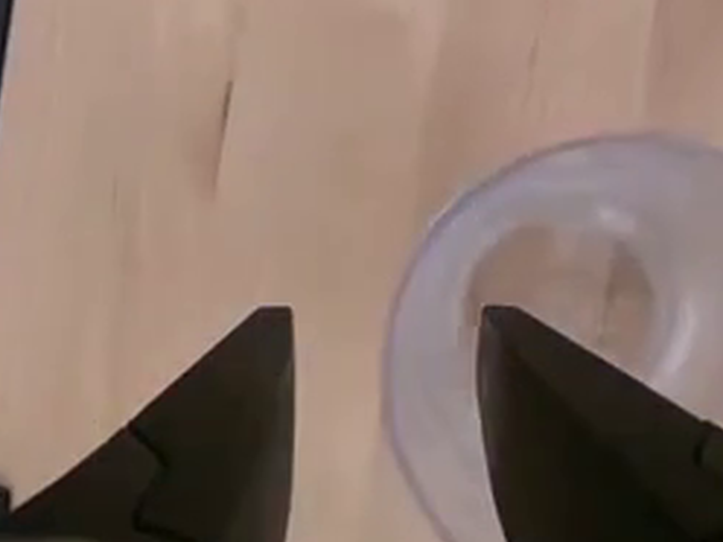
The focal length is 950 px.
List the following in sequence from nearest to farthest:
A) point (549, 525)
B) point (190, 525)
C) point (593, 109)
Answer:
point (190, 525)
point (549, 525)
point (593, 109)

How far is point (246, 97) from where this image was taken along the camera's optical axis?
0.713ft

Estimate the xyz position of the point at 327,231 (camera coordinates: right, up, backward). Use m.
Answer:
(-0.008, 0.009, -0.220)

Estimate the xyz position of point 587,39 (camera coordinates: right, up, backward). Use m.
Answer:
(0.050, 0.052, -0.210)

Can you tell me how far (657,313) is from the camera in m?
0.216

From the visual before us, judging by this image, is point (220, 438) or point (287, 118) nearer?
point (220, 438)

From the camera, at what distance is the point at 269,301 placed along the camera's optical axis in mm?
223

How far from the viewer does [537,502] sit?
9.1 cm

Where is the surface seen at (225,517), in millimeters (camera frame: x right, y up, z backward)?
(-9, -16, -63)

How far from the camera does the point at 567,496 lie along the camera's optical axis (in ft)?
0.274

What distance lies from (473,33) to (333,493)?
11.1 centimetres

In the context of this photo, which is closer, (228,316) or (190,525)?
(190,525)

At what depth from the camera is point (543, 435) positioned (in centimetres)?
8.8

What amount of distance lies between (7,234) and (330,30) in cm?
9.2

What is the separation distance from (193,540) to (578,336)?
170mm

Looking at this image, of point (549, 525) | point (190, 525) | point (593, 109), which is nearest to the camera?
point (190, 525)

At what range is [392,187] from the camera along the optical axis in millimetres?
217

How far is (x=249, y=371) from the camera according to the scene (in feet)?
0.287

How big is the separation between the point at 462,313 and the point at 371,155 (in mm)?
41

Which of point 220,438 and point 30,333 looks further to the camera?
point 30,333

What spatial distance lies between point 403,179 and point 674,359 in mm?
73

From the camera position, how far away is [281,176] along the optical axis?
0.219 m

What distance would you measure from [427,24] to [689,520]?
164mm
